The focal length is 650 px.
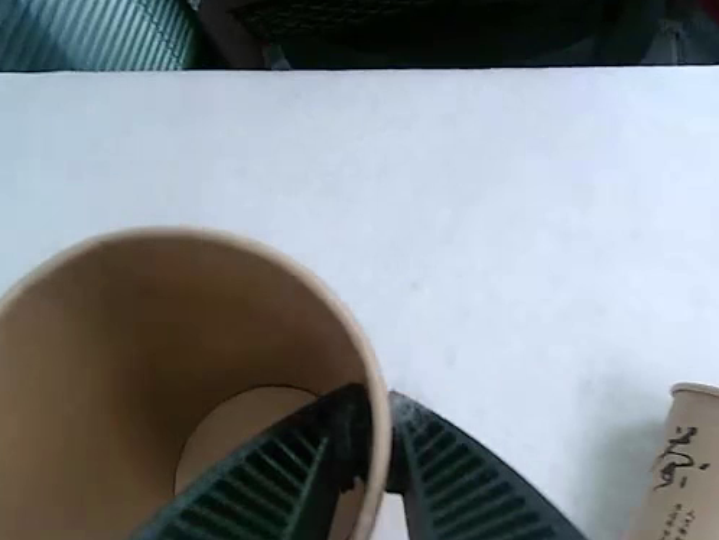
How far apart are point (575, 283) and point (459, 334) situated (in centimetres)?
6.8

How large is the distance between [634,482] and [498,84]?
23.9 centimetres

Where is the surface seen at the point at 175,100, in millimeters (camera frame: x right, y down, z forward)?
(-123, -113, 446)

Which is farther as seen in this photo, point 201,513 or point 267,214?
point 267,214

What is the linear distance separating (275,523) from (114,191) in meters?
0.377

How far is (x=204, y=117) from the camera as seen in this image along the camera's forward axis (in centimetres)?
43.7

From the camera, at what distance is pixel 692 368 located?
32.3 centimetres

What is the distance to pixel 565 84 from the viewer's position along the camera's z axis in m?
0.392

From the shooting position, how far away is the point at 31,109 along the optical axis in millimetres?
468

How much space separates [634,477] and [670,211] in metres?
0.144

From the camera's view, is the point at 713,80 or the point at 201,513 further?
the point at 713,80

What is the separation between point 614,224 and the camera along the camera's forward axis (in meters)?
0.358

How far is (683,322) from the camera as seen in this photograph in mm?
332

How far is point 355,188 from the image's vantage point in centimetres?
39.7

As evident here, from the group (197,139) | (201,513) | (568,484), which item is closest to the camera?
(201,513)

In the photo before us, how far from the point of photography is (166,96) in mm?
449

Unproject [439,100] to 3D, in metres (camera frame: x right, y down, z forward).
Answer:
(0.049, -0.104, 0.406)
